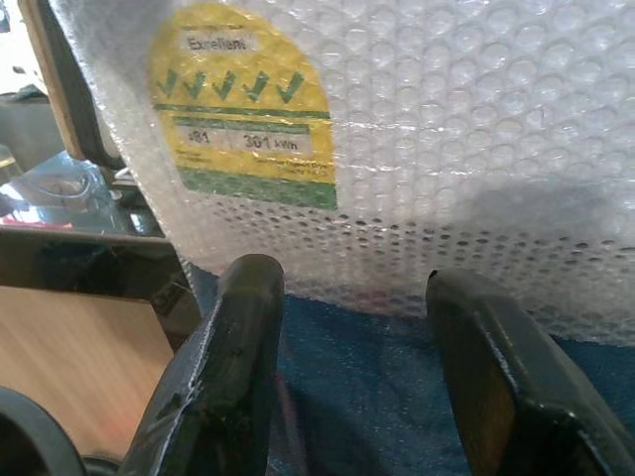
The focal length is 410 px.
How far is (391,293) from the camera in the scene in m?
0.215

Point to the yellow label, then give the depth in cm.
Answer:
[243,99], 15.1 cm

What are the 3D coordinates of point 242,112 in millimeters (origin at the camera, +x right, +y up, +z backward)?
(-30, 47, -155)

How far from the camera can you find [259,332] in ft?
0.218

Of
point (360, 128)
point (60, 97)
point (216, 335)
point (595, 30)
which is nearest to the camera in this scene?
point (216, 335)

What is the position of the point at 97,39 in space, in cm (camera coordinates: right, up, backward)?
(-8.7, 7.7, -15.7)

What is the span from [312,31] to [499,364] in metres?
0.111

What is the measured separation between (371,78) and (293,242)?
0.314ft

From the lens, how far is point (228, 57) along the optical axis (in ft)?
0.463

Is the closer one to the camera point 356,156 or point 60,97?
point 356,156

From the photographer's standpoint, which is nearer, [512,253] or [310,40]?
[310,40]

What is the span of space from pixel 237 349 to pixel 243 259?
0.040 m

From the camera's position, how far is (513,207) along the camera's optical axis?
15.7 cm

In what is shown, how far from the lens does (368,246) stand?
0.634 ft

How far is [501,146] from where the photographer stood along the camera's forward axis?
0.457 ft

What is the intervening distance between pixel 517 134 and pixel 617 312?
0.112 meters

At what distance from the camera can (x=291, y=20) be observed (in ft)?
0.418

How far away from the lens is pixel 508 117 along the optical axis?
0.431ft
